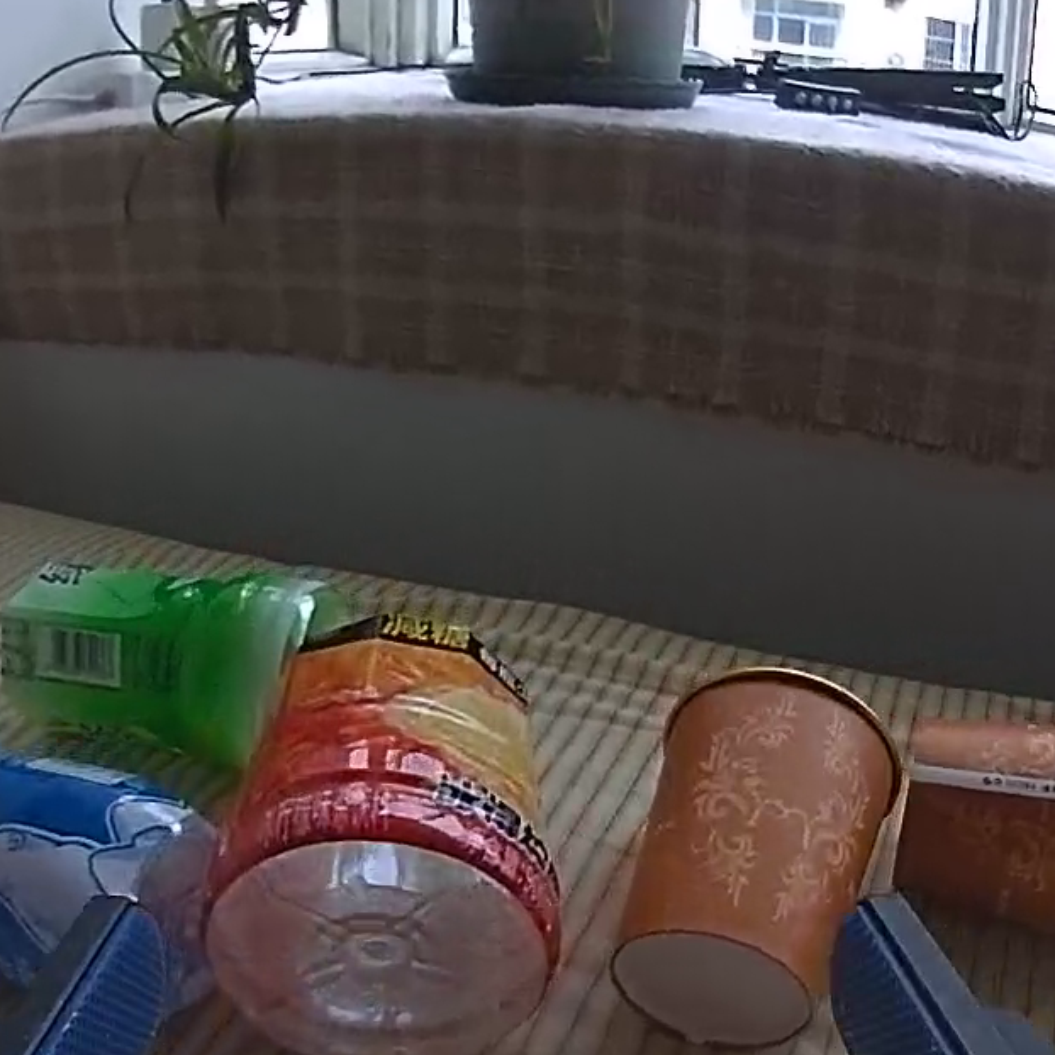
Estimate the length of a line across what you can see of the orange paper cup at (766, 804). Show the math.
Actual size ~ 10.3 cm
Endpoints: (680, 1037), (814, 676)
Size in pixels = sqrt((814 - 680)**2 + (1037 - 676)**2) = 385 px
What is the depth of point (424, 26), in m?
1.100
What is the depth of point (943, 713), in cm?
38.1
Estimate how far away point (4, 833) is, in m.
0.234
